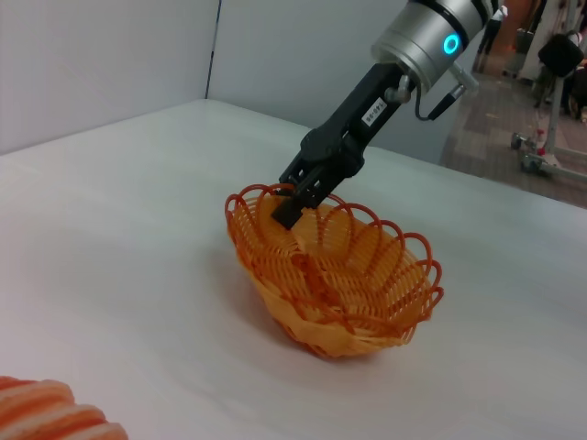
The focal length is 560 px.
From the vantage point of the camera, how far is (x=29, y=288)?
1.088 feet

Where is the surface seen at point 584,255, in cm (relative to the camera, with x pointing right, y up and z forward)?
(29.7, -3.3, 56.4)

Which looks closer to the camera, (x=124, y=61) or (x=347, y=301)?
(x=347, y=301)

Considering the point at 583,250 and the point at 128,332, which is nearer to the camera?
the point at 128,332

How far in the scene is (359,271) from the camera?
1.319ft

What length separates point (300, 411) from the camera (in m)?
0.29

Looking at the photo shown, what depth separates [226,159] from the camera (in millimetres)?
607

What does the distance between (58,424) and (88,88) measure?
1.442 feet

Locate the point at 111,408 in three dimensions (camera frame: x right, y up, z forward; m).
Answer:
(-0.082, -0.087, 0.263)

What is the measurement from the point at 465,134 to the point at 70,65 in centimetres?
282.7

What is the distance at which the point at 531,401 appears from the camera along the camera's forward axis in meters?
0.33

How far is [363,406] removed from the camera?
298 millimetres

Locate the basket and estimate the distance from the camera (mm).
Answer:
(348, 321), 300 mm

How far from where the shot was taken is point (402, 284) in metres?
0.37

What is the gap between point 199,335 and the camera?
323mm

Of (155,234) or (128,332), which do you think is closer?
(128,332)

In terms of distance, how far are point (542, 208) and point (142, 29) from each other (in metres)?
0.51

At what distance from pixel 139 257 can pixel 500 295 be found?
0.28m
